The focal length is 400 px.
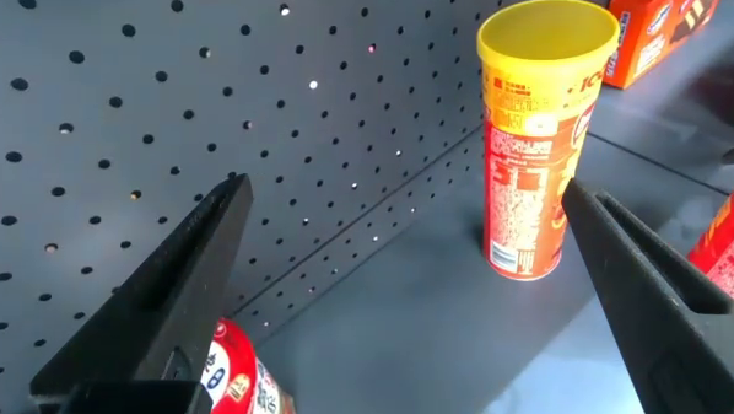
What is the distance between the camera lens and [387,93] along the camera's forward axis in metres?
0.317

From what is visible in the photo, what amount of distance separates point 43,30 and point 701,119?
56.1 centimetres

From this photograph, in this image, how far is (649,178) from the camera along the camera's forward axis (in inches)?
15.45

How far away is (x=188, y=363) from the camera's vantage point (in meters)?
0.083

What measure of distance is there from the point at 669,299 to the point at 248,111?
23.4 centimetres

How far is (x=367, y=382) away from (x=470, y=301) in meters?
0.108

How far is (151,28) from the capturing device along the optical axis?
0.650 feet

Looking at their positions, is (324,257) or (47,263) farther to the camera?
(324,257)

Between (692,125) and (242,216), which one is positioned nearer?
(242,216)

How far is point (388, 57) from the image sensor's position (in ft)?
0.976

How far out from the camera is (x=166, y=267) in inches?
3.41

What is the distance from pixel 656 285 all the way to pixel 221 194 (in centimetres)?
10.6

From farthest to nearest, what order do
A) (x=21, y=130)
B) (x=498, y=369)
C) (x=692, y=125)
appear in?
(x=692, y=125) → (x=498, y=369) → (x=21, y=130)

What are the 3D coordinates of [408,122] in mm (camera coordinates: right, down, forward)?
(36, -73, 348)

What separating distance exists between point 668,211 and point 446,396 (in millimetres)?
268

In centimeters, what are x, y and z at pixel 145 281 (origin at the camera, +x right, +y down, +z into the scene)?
(-4.5, 1.5, 8.3)

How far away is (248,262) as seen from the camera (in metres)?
0.307

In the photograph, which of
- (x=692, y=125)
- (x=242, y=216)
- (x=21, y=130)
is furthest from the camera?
(x=692, y=125)

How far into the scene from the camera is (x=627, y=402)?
0.874 feet

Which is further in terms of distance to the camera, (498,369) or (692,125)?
(692,125)

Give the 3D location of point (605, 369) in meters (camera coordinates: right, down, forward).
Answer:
(0.173, 0.117, 0.282)

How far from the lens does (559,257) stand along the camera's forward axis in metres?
0.334

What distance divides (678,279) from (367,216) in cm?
29.3
